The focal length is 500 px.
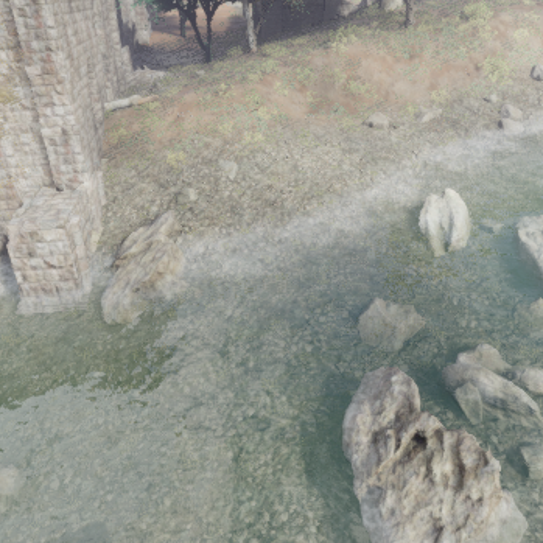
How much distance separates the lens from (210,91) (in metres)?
24.6

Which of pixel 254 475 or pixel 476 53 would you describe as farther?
pixel 476 53

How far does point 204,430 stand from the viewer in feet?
41.9

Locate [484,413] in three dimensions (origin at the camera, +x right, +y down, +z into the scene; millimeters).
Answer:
(5007, 3334, 12857)

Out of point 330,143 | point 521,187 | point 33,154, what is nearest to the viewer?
point 33,154

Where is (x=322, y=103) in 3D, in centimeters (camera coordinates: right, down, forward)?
(264, -910, 2669)

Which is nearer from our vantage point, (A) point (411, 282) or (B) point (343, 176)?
(A) point (411, 282)

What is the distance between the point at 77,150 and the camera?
57.1 ft

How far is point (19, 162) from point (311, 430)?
13988 millimetres

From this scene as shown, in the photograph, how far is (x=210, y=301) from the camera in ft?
54.2

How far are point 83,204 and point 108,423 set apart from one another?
8.33 m

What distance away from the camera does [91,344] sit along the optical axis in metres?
15.4

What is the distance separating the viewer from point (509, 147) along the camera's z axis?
24.5 meters

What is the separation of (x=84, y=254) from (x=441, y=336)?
38.3 feet

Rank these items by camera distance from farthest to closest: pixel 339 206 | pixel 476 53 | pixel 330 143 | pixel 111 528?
pixel 476 53, pixel 330 143, pixel 339 206, pixel 111 528

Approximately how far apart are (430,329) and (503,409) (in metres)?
3.06

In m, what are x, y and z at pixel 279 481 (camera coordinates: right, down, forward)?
(0.10, 4.65, 11.54)

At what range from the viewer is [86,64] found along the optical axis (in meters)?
20.3

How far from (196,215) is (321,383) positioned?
9.14m

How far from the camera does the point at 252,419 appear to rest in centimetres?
1295

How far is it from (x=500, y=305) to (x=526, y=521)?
7207 millimetres

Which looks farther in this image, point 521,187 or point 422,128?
point 422,128

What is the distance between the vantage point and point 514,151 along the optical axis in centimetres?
2421
